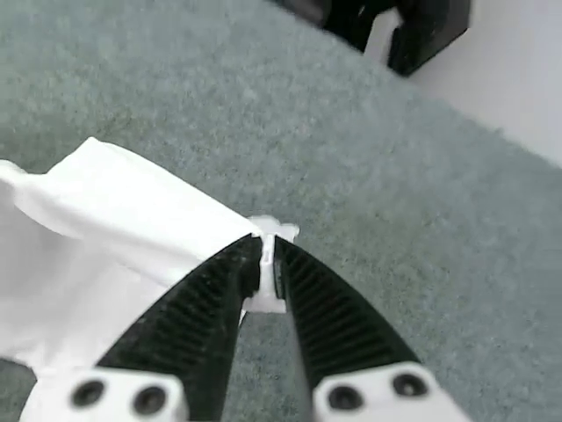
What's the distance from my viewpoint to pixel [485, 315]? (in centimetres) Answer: about 43.3 centimetres
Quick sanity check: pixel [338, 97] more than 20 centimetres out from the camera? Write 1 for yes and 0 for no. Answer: 1
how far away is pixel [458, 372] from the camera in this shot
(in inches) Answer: about 16.0 inches
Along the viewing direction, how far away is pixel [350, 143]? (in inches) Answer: about 17.1 inches
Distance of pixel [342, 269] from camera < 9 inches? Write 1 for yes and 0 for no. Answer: 0
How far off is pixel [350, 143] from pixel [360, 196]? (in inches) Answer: about 2.3 inches
